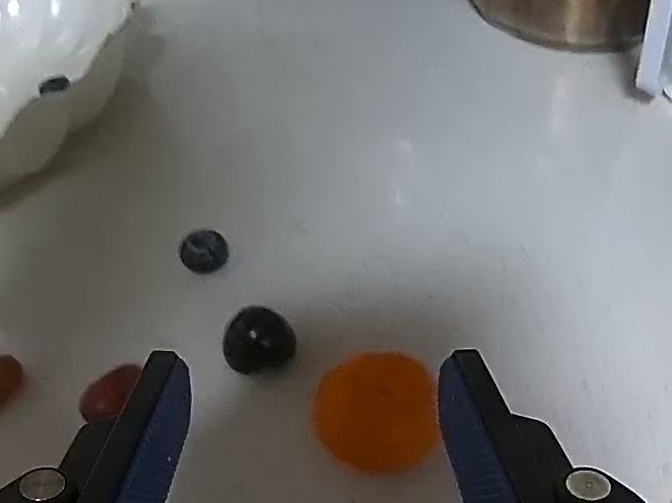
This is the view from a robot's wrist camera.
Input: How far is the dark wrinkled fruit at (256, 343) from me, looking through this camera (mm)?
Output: The depth is 238mm.
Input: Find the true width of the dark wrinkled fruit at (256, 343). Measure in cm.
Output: Somewhere near 3cm.
